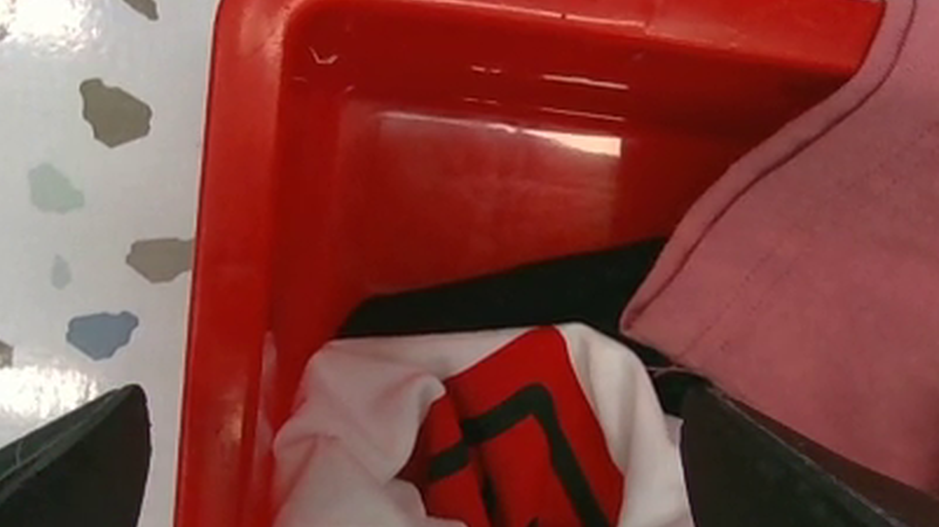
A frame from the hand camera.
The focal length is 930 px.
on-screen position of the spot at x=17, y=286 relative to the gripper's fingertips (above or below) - Above
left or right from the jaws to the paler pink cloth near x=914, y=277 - Right
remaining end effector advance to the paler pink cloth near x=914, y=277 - 2.1 in
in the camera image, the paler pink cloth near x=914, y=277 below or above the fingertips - Above
